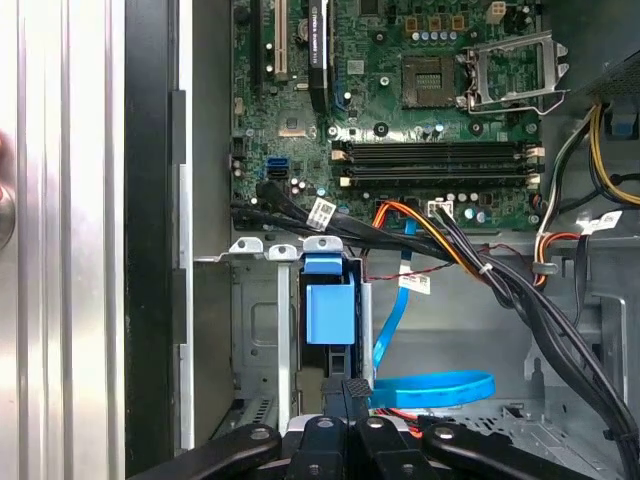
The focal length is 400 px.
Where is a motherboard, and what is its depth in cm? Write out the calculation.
Location: (354, 115)
Endpoints: (233, 115), (537, 115)
Apparent span = 537 - 233 = 304 px
Actual span ≈ 24.1 cm
Distance = focal length · actual span / apparent span = 400 · 24.1 / 304 = 31.7 cm
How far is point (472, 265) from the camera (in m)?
0.257
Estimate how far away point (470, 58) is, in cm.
31.1
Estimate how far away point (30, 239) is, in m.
0.348
